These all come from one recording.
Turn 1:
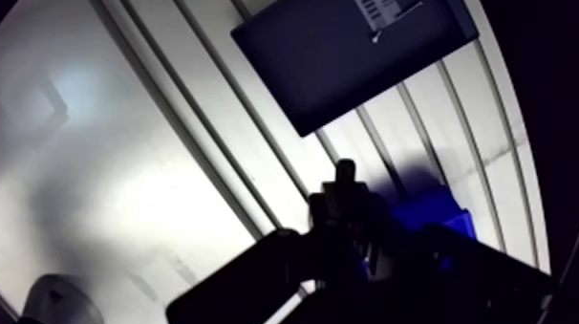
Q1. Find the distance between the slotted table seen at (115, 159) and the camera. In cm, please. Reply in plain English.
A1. That's 39.8 cm.

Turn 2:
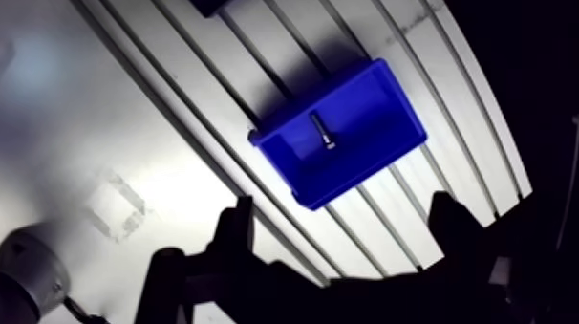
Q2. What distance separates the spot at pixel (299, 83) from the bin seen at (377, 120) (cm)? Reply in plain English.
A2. Roughly 10.5 cm in a straight line.

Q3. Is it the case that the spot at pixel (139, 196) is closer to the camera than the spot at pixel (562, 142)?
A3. yes

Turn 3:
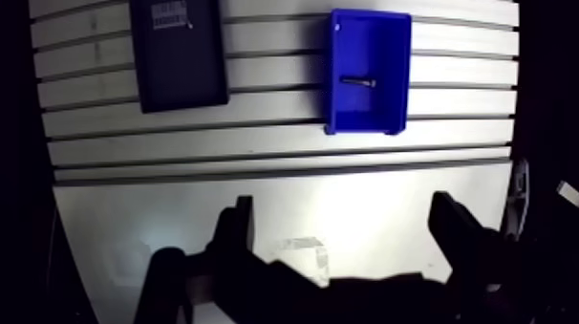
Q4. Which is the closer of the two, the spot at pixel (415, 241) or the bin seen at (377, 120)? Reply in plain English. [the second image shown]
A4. The bin seen at (377, 120) is the nearer one.

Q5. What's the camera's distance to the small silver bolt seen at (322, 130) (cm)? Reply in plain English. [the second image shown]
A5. Maybe 43.4 cm.

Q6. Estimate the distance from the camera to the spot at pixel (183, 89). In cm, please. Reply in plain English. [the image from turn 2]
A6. It's 41.9 cm away.

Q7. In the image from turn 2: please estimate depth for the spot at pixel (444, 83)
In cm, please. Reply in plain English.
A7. 42.3 cm.

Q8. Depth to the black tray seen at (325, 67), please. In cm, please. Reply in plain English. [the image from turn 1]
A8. I'd estimate 35.4 cm.

